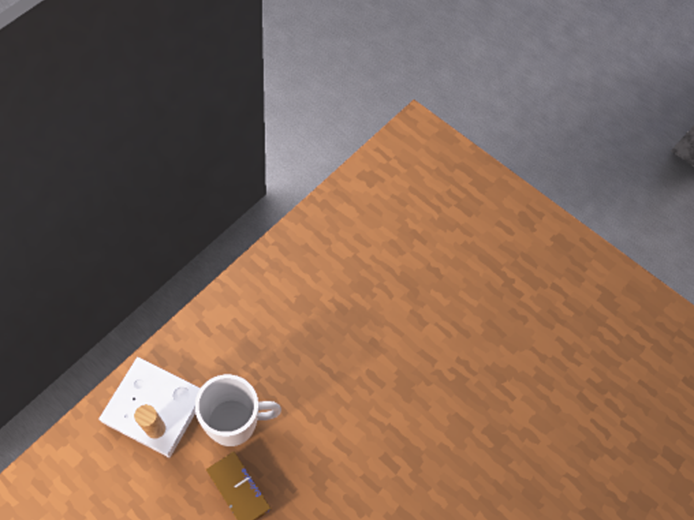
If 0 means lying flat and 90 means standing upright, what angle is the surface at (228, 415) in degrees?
approximately 0 deg
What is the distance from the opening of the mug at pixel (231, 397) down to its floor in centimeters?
approximately 8.4 centimetres
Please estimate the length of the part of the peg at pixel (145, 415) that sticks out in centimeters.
approximately 6.9 centimetres
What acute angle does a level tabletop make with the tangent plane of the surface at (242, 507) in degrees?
approximately 0 deg
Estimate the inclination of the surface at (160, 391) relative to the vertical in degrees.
approximately 90 deg
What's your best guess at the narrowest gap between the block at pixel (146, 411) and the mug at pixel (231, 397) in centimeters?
approximately 1.3 centimetres
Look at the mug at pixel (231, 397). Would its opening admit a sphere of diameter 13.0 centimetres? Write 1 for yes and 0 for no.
0
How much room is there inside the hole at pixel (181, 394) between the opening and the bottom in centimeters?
approximately 0.4 centimetres
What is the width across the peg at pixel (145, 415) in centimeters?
approximately 2.6 centimetres
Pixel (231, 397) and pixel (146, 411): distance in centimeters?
approximately 12.3 centimetres
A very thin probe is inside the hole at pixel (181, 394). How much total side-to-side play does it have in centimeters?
approximately 2.1 centimetres
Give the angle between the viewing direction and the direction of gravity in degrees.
approximately 28 deg
